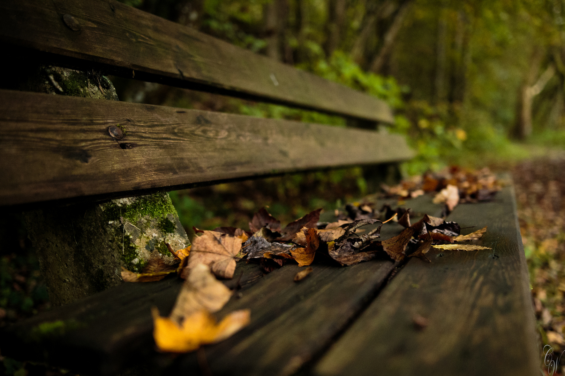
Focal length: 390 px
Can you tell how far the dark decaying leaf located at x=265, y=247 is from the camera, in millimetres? Approximately 505 mm
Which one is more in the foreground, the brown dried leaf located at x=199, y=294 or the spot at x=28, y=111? The brown dried leaf located at x=199, y=294
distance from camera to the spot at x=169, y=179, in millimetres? Approximately 546 mm
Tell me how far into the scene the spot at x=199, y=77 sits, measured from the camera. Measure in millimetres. Approximately 680 mm
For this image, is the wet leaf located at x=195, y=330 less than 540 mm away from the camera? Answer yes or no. Yes
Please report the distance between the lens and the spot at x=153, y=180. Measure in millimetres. Approximately 528 mm
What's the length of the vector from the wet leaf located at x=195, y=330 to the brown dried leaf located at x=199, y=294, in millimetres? Approximately 45 mm
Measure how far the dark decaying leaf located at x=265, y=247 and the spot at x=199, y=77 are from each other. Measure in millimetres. Approximately 347 mm
